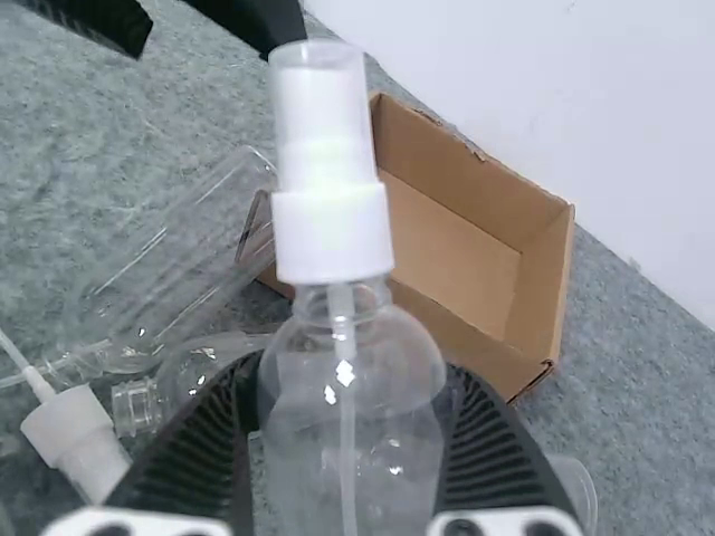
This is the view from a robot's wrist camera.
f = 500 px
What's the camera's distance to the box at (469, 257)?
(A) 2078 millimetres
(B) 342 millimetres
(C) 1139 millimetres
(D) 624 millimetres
(B)
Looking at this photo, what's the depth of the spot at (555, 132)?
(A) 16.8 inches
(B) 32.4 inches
(A)
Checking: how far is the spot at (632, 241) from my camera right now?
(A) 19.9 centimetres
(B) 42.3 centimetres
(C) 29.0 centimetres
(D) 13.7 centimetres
(B)
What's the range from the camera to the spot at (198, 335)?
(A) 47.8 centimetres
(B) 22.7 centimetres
(B)
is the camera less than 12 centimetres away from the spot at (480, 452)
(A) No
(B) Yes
(B)
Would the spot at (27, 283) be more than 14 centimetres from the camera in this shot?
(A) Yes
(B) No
(A)
